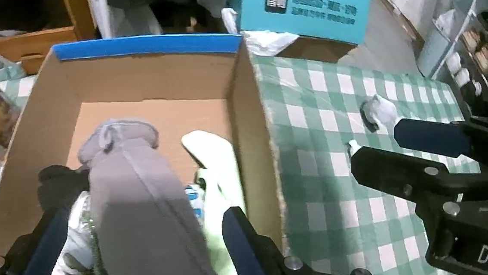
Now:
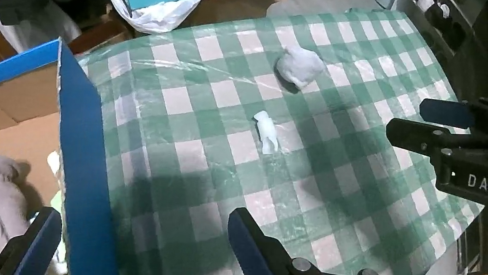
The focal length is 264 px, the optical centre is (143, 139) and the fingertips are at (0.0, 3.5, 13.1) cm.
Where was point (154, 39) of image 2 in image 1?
[277, 60]
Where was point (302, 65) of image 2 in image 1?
[385, 111]
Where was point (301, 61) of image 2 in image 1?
[385, 108]
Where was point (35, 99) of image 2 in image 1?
[181, 81]
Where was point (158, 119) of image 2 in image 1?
[285, 127]
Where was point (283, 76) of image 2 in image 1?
[368, 117]
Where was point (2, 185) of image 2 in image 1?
[153, 152]
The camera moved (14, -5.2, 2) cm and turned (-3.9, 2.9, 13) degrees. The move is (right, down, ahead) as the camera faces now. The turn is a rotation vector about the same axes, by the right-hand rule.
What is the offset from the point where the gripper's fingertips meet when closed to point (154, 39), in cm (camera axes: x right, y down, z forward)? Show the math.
Same point in image 1: (277, 60)
Lens distortion: too large to triangulate
Depth by eye ≈ 33.5 cm
Right of the camera ≈ 1.4 cm
Down from the camera ≈ -13.3 cm
Offset = (right, down, depth) - fingertips = (1.4, -13.3, 33.5) - (0.0, 3.5, 13.1) = (1.4, -16.8, 20.4) cm
If I closed now, would that point be between the fingertips? no
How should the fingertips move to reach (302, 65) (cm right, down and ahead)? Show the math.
Same point in image 1: (385, 111)
Lens distortion: too large to triangulate
Depth by eye ≈ 25.6 cm
Right of the camera ≈ 18.3 cm
Down from the camera ≈ -8.5 cm
Offset = (right, down, depth) - fingertips = (18.3, -8.5, 25.6) - (0.0, 3.5, 13.1) = (18.3, -12.0, 12.5) cm
If I closed now, would that point be between the fingertips? no
